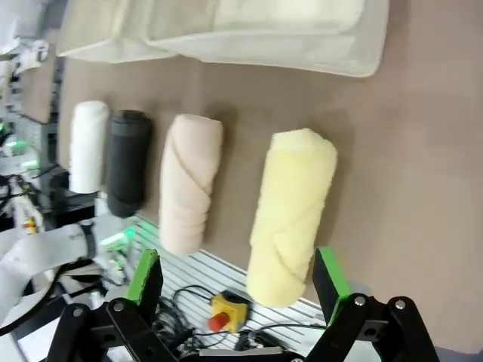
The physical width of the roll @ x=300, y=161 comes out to 7.1 cm.
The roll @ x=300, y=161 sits 27.2 cm from the camera.
